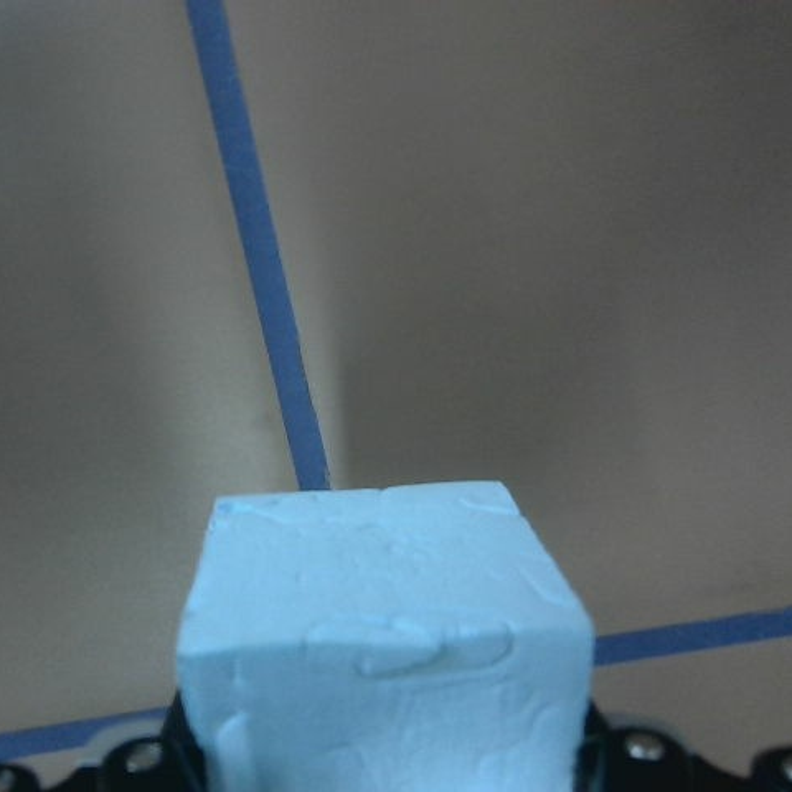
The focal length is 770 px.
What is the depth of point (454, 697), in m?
0.109
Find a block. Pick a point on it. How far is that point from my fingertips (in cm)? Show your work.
Where the fingertips would meet: at (369, 674), depth ≈ 16.0 cm
Block: at (383, 639), depth ≈ 10.8 cm
Ahead = object depth - fingertip depth = 10.8 - 16.0 = -5.2 cm
Right of the fingertips ≈ -0.2 cm
Down from the fingertips ≈ -2.4 cm
Distance = √(ahead² + right² + down²) = √((-5.2)² + (-0.2)² + (-2.4)²) = 5.7 cm
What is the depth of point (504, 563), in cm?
12.7
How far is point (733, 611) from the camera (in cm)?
22.5
